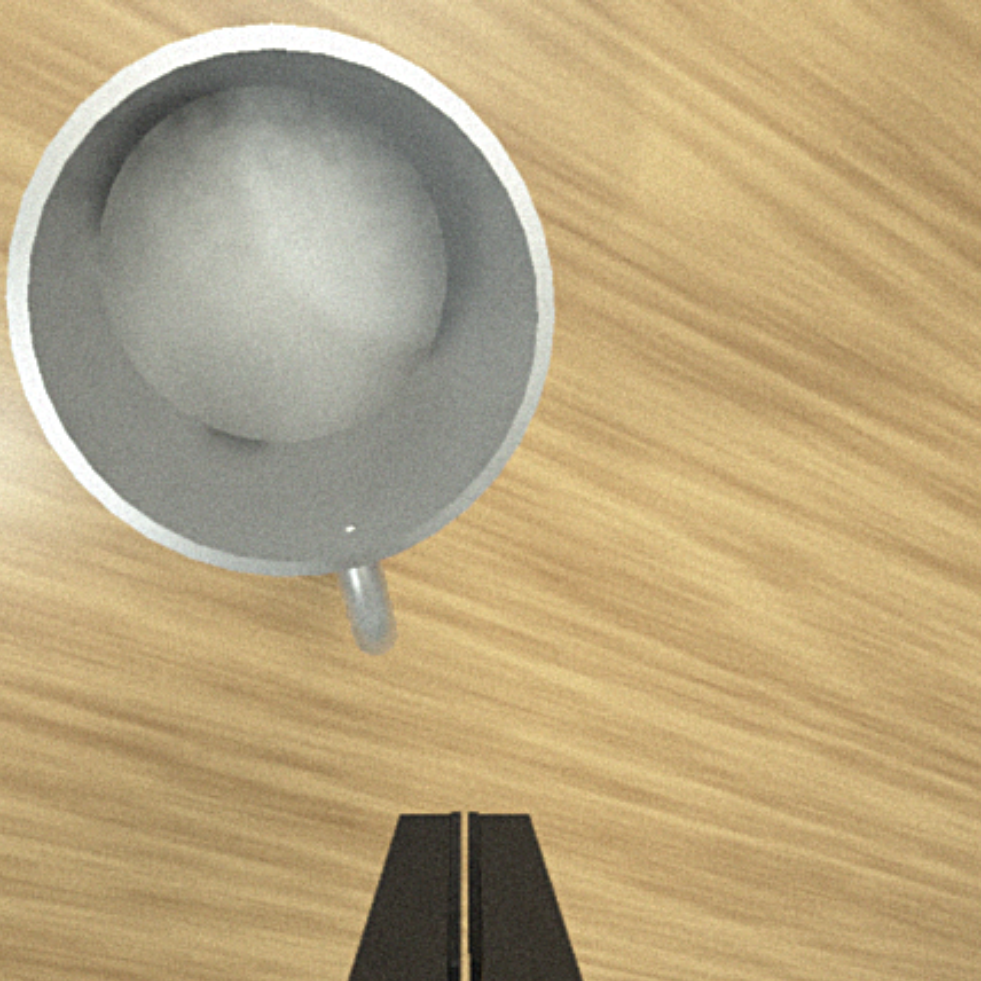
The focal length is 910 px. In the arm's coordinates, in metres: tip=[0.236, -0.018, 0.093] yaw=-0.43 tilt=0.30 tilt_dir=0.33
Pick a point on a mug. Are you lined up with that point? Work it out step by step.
Mug: pixel (283, 305)
Where the gripper would land: (394, 617)
Offset right in the image ≈ -0.016 m
Offset up in the image ≈ 0.056 m
Image right, in the arm's axes = (cos(yaw), sin(yaw)) = (cos(-0.43), sin(-0.43)) = (0.909, -0.417)
Image up, in the arm's axes = (-sin(yaw), cos(yaw)) = (0.417, 0.909)
Move = offset right * image right + offset up * image up = -0.016 * (0.909, -0.417) + 0.056 * (0.417, 0.909) = (0.009, 0.058) m
New position = tip + move = (0.236, -0.018) + (0.009, 0.058) = (0.245, 0.040) m
Distance to move = sqrt(0.009^2 + 0.058^2) = 0.059 m
Lined up (within 0.02 m)? 0.059 >= 0.02, so no
